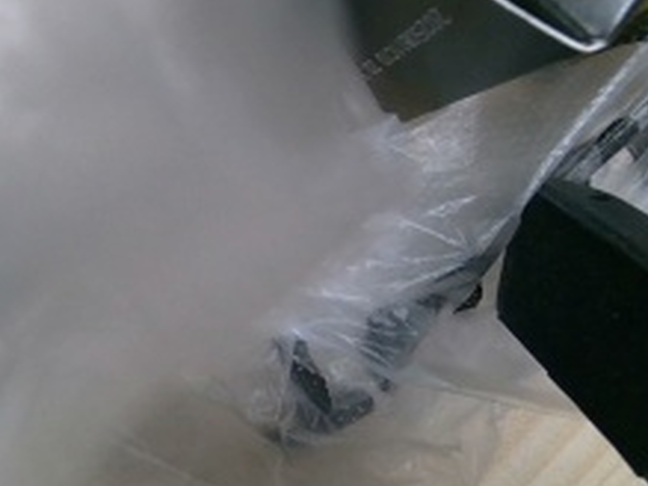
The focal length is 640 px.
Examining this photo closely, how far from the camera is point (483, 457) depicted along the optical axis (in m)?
0.099

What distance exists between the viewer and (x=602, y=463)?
4.98 inches

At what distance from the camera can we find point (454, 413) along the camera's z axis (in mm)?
99

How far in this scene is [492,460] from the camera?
101 mm

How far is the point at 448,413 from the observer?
9.8 centimetres

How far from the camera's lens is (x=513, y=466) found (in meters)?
0.112

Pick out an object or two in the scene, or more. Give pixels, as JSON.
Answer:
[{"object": "film", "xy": [415, 300]}]
